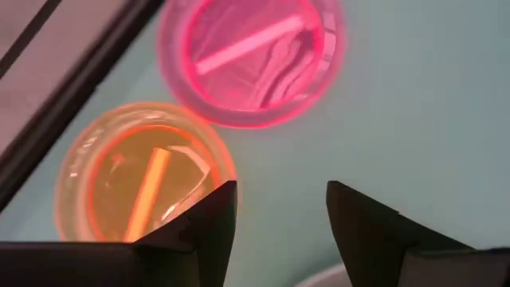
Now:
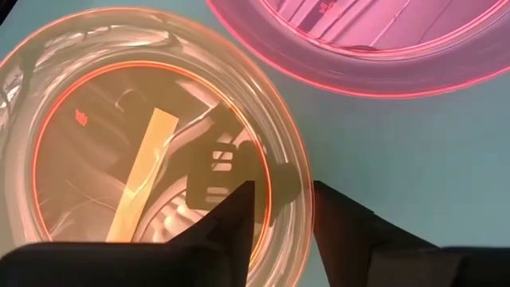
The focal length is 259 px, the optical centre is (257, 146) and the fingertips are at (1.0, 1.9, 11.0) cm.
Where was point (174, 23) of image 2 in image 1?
[161, 106]
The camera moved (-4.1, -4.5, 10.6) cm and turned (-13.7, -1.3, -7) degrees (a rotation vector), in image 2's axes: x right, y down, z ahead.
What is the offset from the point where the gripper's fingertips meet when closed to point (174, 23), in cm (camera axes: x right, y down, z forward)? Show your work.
Match in image 1: (161, 106)
Lens distortion: small
Without the rotation = (161, 106) rotated by (13.7, 1.3, 7) degrees = (171, 27)
Disparity in y = 27 − 23 = 4 px, too small to triangulate
Estimated depth ≈ 10.5 cm
Right of the camera = (x − centre x) × depth / focal length = (174 − 257) × 10.5 / 259 = -3.4 cm
Down from the camera = (y − centre y) × depth / focal length = (23 − 146) × 10.5 / 259 = -5.0 cm
Offset = (right, down, depth) − fingertips = (-3.4, -5.0, 10.5) − (1.0, 1.9, 11.0) = (-4.4, -6.9, -0.5) cm
If I closed now, would that point be between the fingertips? no
